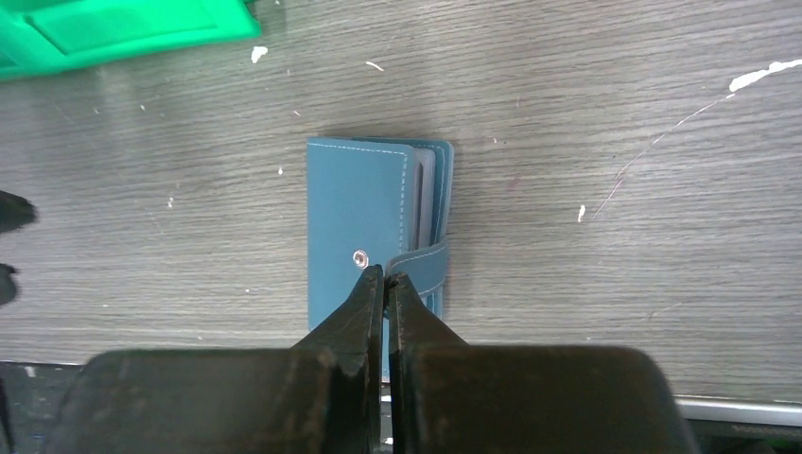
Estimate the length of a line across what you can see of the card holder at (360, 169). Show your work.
Actual size ≈ 6.6 cm
Edge pixels: (307, 233), (444, 233)
Size in the image = 444 − 307 = 137 px
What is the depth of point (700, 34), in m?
0.168
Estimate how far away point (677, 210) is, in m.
0.185
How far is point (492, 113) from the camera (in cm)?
19.4
